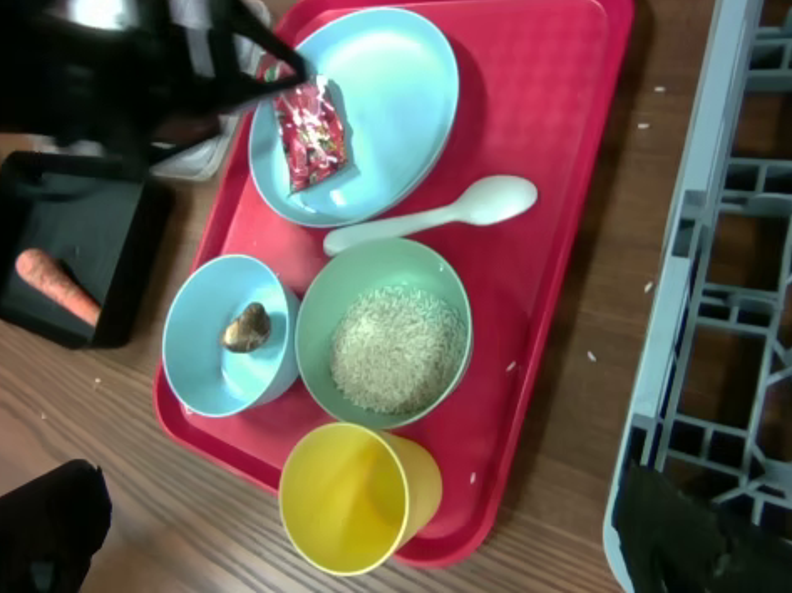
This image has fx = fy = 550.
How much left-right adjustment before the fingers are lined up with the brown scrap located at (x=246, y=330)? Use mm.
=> Left: 83 millimeters
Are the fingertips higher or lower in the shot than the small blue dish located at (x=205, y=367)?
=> Lower
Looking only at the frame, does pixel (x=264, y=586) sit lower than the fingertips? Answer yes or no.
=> Yes
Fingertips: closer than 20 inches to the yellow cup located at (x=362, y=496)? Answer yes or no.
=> Yes
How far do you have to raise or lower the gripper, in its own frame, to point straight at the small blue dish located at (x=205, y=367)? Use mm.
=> Down: 165 millimeters
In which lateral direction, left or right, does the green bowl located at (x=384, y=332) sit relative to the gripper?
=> Right
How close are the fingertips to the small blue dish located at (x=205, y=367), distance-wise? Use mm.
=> 361 millimeters
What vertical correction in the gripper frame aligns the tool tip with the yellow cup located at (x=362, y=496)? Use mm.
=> Down: 189 millimeters
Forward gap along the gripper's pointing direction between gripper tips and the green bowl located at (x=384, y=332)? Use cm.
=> 25.1 centimeters
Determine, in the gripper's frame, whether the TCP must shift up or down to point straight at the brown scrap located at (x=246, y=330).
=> Down
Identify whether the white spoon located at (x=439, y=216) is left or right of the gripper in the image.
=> Right
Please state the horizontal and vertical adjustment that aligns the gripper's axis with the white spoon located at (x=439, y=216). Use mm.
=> Right: 55 millimeters and down: 39 millimeters
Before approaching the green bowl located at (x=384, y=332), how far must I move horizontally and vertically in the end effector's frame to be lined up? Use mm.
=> Right: 16 millimeters and down: 108 millimeters
